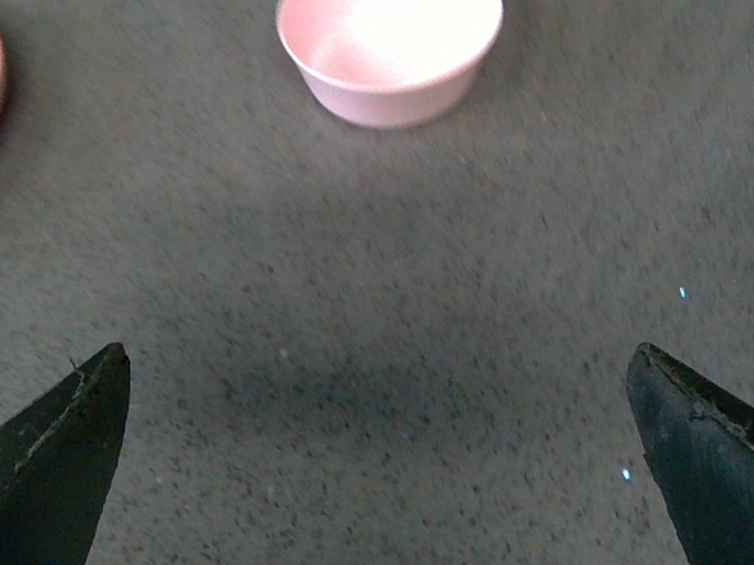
the bowl at <386, 20> less than 180 mm from the end effector fingertips
A. No B. Yes
Answer:
A.
